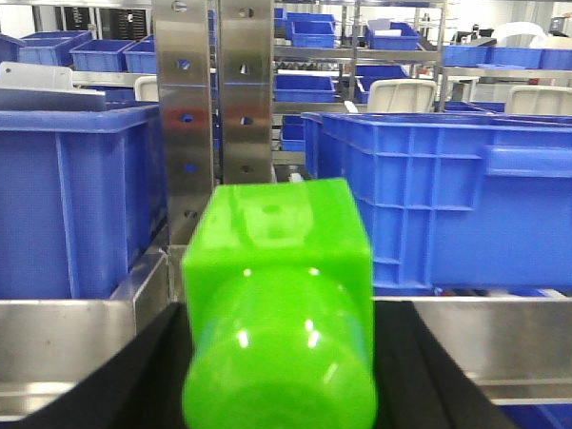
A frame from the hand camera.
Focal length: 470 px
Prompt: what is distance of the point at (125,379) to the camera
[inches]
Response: Roughly 3.2 in

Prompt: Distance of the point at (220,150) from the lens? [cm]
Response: Roughly 47.7 cm

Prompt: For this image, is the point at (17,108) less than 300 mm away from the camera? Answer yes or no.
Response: No

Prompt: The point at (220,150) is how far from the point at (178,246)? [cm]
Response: Roughly 10.9 cm

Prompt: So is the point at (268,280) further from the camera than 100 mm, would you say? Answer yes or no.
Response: No

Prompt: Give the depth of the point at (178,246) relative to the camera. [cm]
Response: Roughly 48.8 cm

